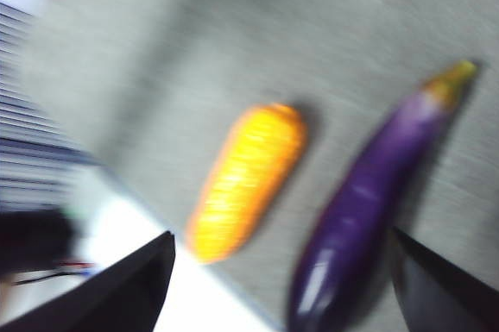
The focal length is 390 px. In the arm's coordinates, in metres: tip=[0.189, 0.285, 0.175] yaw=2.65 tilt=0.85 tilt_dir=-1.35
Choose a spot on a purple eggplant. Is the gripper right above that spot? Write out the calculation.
Purple eggplant: at (339, 255)
Spot straight below the gripper: (422, 243)
Gap right in the image ≈ -0.036 m
Gap up in the image ≈ -0.008 m
Image right, in the arm's axes = (cos(yaw), sin(yaw)) = (cos(2.65), sin(2.65)) = (-0.882, 0.472)
Image up, in the arm's axes = (-sin(yaw), cos(yaw)) = (-0.472, -0.882)
Move = gap right · image right + gap up · image up = -0.036 · (-0.882, 0.472) + (-0.008) · (-0.472, -0.882) = (0.036, -0.010) m
New position = tip + move = (0.189, 0.285) + (0.036, -0.010) = (0.225, 0.275) m
Distance to move = √(0.036² + (-0.010)²) = 0.037 m
Lined up (within 0.02 m)? 0.037 ≥ 0.02, so no
